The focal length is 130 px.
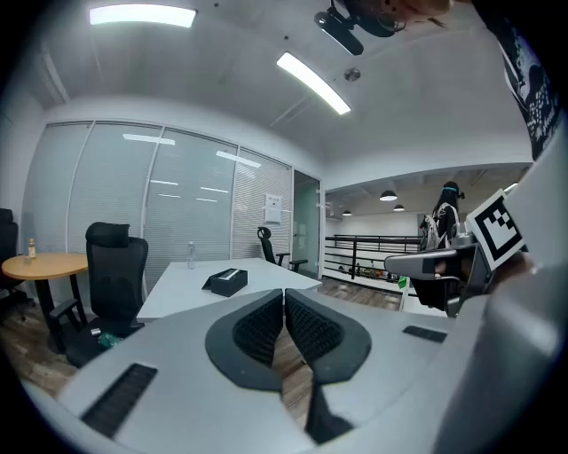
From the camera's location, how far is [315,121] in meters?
2.52

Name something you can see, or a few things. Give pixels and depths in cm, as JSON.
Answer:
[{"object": "dark box", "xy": [224, 284], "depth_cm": 62.1}]

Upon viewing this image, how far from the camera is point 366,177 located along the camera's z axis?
2.35m

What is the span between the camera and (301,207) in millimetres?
2913

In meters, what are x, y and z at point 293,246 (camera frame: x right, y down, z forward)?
(0.233, 0.401, 2.719)

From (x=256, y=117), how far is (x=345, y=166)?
6.962 feet

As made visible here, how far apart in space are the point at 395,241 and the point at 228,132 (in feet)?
12.47

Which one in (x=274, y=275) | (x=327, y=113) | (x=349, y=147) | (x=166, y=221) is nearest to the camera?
(x=274, y=275)

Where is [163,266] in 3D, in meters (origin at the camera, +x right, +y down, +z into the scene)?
(-1.365, 0.462, 1.219)

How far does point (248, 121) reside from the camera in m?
1.93

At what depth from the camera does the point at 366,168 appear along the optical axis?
2.34 meters

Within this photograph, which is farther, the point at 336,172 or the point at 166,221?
the point at 336,172

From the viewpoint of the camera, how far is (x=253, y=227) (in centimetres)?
196.9

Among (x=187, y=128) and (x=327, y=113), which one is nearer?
(x=187, y=128)

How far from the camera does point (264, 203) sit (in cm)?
209.1

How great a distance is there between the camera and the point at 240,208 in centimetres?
184.7

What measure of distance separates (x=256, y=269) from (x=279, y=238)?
3.655ft

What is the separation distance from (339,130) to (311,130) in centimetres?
73.0
